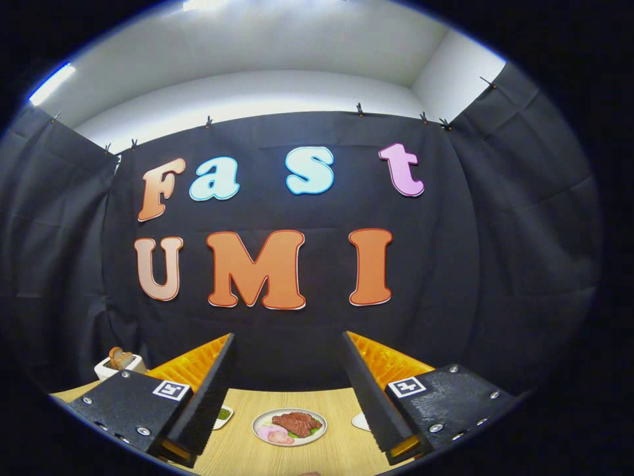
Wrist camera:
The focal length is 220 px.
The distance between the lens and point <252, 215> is 777 millimetres.
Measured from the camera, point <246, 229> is 767 millimetres away.
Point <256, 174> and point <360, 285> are 632 millimetres apart.
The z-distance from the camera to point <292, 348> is 688 millimetres.
